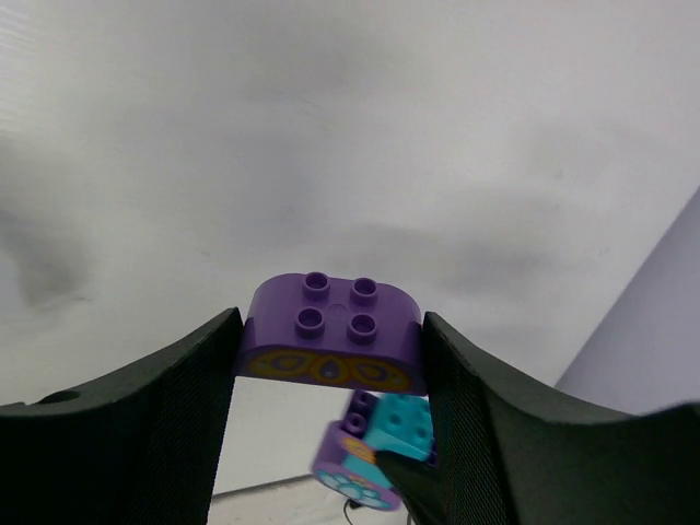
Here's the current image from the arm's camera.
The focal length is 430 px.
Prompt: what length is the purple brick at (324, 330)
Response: About 54 mm.

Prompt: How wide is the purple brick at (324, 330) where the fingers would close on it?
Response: About 34 mm.

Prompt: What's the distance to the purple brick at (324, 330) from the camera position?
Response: About 126 mm.

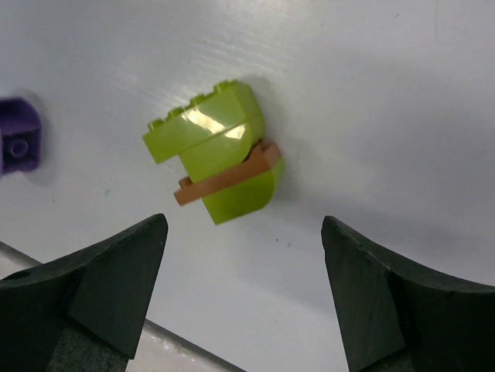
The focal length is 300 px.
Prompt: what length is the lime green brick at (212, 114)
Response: About 68 mm.

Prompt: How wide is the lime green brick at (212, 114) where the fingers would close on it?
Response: About 23 mm.

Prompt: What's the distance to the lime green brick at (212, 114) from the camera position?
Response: About 159 mm.

